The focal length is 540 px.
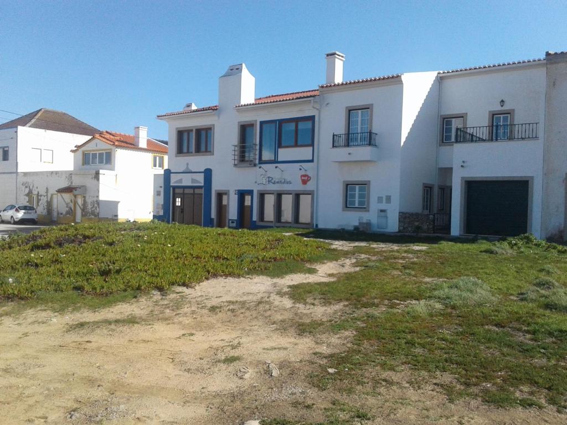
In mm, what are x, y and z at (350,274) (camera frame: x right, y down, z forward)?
(1500, 1376, 11992)

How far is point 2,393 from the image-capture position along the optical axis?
593cm

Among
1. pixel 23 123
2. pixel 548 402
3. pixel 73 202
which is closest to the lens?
pixel 548 402

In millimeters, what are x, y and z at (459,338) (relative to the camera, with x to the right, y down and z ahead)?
(2282, 1630, 6961)

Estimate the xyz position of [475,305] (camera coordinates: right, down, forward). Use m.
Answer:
(3.06, 1.49, 8.57)

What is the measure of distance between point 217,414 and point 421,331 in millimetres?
3271

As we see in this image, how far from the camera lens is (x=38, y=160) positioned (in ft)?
151

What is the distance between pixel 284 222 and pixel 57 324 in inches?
729

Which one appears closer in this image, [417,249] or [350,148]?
[417,249]

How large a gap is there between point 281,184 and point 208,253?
1390 centimetres

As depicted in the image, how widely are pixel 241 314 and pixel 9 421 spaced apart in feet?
14.4

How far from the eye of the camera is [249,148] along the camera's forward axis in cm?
2844

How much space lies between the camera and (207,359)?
22.6ft

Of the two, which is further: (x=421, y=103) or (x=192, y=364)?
(x=421, y=103)

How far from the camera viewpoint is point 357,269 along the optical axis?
1260 cm

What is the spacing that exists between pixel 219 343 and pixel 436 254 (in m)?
8.69

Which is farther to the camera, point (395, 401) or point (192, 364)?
point (192, 364)

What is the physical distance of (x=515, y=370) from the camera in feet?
19.0

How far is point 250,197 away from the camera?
93.7ft

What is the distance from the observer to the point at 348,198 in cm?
2489

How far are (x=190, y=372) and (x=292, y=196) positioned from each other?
2053 centimetres

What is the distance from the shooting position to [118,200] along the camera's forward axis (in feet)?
128

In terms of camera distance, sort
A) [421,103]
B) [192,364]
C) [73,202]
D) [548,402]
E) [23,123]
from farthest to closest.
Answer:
[23,123], [73,202], [421,103], [192,364], [548,402]
